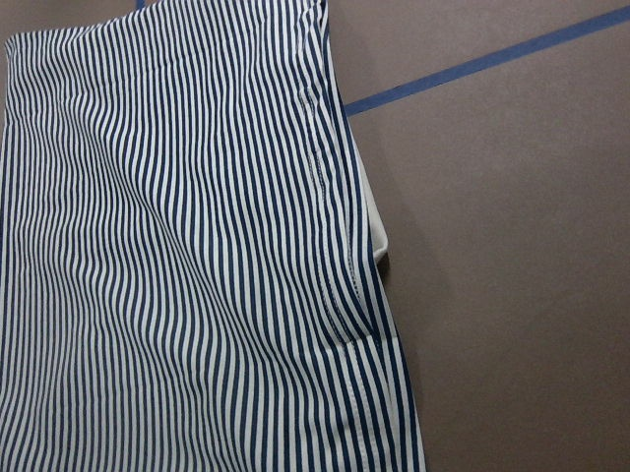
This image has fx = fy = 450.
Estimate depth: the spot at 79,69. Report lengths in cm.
About 42.1 centimeters.
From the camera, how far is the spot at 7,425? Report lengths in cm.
About 33.4 centimeters.
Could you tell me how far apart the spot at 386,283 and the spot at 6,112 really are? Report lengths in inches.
About 16.4 inches.
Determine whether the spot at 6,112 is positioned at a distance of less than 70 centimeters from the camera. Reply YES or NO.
YES.
